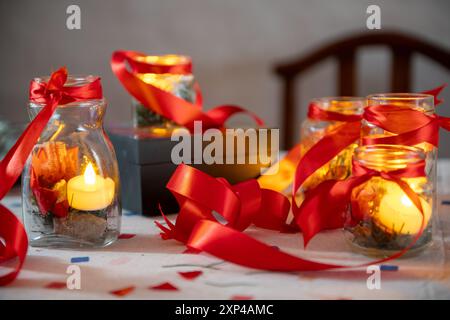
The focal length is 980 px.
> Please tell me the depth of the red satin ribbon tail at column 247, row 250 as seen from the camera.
Estimated at 73.2 centimeters.
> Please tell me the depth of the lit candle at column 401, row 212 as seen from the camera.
Estimated at 72.3 centimeters.
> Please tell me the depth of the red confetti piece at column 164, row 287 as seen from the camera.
Estimated at 69.0 centimeters.
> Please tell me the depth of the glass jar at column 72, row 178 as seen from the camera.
Estimated at 76.5 centimeters.
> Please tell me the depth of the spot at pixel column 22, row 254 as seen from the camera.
Estimated at 73.4 centimeters.
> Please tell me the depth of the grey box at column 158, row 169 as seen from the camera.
Estimated at 89.1 centimeters.
